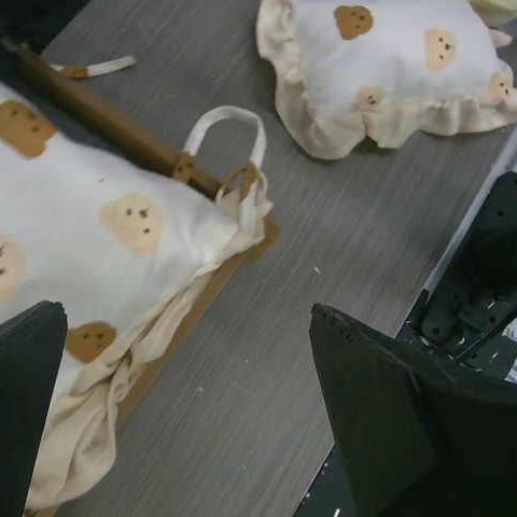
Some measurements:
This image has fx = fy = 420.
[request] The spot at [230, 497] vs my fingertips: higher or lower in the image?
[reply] Lower.
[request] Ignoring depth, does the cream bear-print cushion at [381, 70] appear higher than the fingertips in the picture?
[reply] Yep.
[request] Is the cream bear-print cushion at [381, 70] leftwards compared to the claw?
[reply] Nope.
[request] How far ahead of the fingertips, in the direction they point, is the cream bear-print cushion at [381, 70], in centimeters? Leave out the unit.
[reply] 30.0
